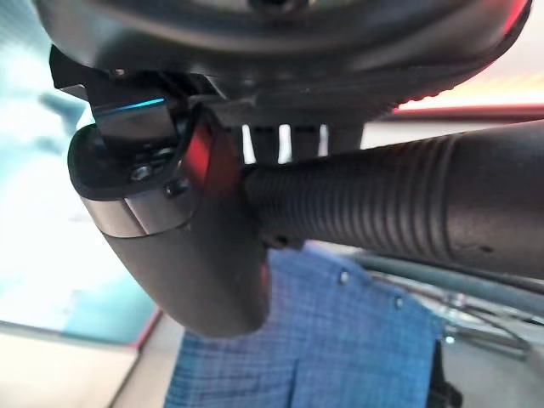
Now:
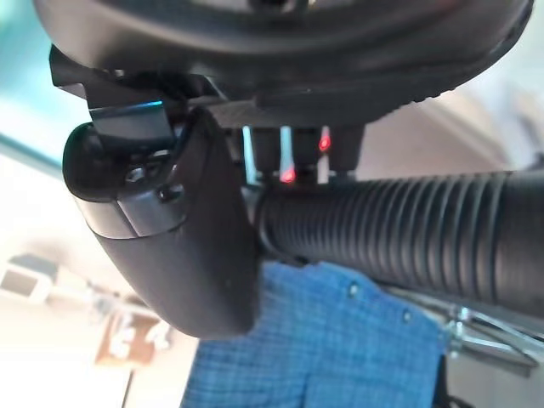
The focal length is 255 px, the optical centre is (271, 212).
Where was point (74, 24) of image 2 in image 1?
on the gripper
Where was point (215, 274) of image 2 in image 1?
on the gripper
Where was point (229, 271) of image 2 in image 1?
on the gripper
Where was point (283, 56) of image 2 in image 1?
on the gripper
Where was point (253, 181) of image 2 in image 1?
hidden
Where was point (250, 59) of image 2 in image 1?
on the gripper
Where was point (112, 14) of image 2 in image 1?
on the gripper
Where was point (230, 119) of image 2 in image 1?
on the gripper
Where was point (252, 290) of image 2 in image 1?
on the gripper
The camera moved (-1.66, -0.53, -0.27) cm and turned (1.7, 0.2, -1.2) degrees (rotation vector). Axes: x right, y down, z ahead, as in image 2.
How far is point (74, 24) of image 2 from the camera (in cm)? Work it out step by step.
In image 1: it moves with the camera, so can't triangulate
Depth ~ 3.5 cm
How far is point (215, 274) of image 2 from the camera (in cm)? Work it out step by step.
In image 1: it moves with the camera, so can't triangulate
Depth ~ 7.4 cm
